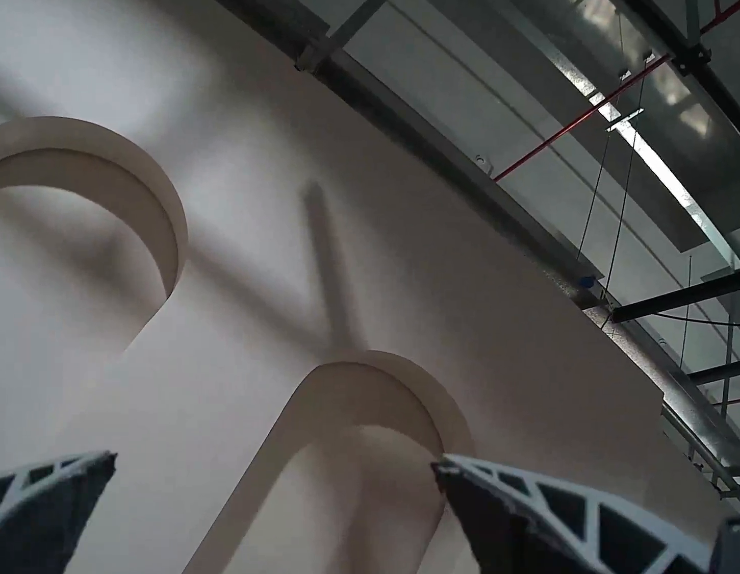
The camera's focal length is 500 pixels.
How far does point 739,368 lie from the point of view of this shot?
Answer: I'd say 3.28 m.
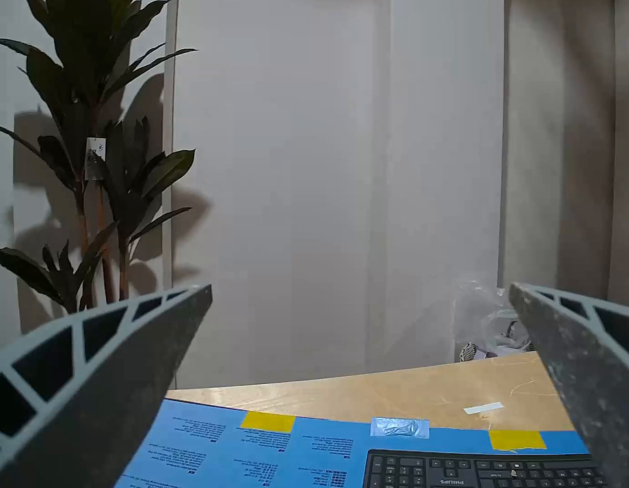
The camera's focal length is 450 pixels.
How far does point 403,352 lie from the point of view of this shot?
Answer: I'd say 1.79 m.
